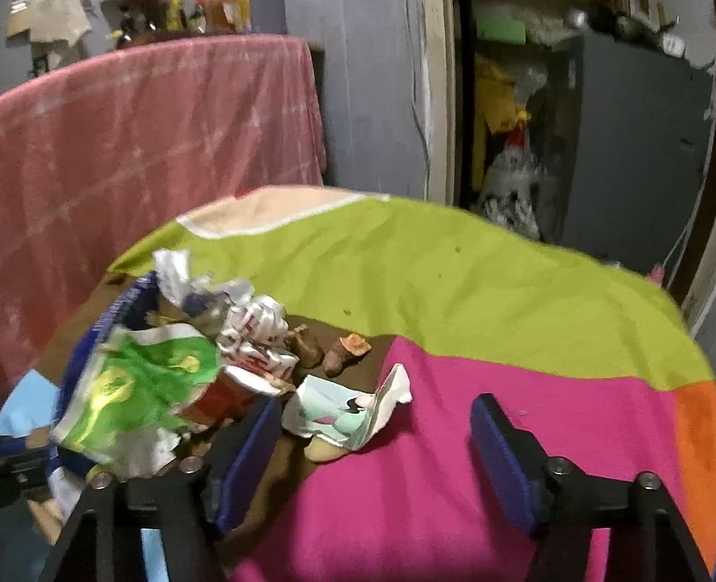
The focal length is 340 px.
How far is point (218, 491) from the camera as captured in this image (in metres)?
0.064

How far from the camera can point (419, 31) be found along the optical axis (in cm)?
48.3

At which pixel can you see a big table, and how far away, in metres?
(485, 296), 0.206 metres

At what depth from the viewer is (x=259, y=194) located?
328 mm

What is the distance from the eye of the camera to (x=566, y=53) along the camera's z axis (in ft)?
2.313

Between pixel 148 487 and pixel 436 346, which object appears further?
pixel 436 346

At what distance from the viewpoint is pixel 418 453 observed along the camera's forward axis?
12.6 cm

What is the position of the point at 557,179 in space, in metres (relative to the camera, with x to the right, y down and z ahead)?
(0.705, -0.411, 1.000)

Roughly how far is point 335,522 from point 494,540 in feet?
0.199

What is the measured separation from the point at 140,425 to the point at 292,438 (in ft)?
0.227

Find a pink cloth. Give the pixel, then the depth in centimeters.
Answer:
(131, 127), 26.7 centimeters

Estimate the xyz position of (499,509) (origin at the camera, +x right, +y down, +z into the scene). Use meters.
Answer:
(0.054, 0.083, 0.099)

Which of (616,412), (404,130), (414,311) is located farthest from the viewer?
(404,130)

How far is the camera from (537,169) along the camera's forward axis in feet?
4.228

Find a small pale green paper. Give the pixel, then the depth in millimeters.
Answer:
(343, 410), 145 millimeters

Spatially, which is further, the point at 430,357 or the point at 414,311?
the point at 414,311

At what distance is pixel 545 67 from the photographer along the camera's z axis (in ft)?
3.844

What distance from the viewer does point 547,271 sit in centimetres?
21.7

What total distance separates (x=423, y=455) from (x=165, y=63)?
1.457 ft

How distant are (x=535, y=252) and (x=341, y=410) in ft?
0.652
